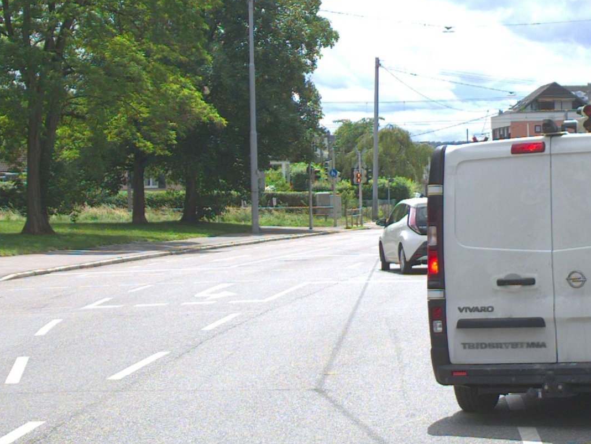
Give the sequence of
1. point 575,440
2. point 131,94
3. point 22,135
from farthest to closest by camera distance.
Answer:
point 131,94 → point 22,135 → point 575,440

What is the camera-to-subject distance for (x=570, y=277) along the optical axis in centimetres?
1215

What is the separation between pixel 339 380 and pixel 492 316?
3814 millimetres

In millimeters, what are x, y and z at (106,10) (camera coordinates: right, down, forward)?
(-6263, -6968, 63000)

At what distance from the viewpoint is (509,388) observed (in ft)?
40.0

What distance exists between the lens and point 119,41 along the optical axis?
72.1m

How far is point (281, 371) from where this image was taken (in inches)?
656

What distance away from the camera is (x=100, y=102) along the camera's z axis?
224 feet

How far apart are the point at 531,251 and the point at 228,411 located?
112 inches

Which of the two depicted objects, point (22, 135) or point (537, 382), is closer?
point (537, 382)

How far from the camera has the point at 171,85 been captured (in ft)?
208

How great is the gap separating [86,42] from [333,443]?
56889 mm

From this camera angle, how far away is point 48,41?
61177 millimetres

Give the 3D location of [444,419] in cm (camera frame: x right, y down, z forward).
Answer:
(104, 137, 1320)

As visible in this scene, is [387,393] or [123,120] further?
[123,120]

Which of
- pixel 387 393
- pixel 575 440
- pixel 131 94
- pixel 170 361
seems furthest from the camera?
pixel 131 94

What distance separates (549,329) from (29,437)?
11.2ft

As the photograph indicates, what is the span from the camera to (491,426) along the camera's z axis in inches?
500

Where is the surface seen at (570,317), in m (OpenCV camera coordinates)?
(1.77, 0.61, 12.14)

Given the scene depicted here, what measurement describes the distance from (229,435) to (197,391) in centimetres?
307

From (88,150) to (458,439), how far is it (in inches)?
2405

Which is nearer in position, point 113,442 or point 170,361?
point 113,442

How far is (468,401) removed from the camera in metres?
13.0
